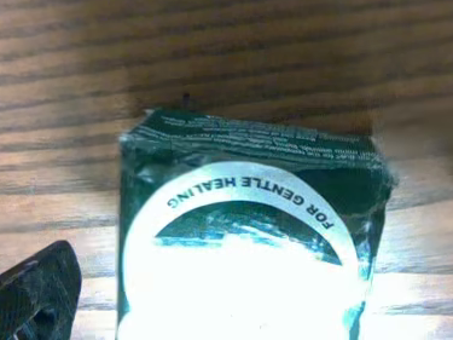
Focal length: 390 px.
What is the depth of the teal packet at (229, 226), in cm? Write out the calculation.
Actual span ≈ 6.3 cm
Edges: (119, 224), (381, 229)
Span in the image = √((381 − 119)² + (229 − 224)²) = 262 px
Distance = focal length × actual span / span in the image = 390 × 6.3 / 262 = 9.4 cm
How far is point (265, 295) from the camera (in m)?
0.091
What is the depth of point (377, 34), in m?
0.102
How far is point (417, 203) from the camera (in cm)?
11.3
